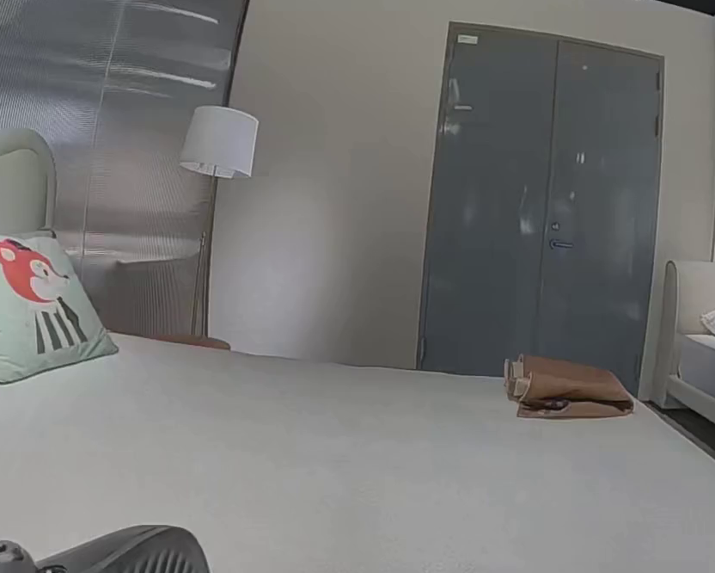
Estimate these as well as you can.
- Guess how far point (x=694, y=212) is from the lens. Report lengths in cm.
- 258.6 centimetres
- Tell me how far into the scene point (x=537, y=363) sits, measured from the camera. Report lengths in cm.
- 119.9 centimetres
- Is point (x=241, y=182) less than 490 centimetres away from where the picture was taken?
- Yes
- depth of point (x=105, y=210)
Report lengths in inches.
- 81.9 inches
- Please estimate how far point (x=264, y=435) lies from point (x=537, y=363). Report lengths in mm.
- 732 millimetres
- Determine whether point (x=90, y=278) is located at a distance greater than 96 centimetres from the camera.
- Yes
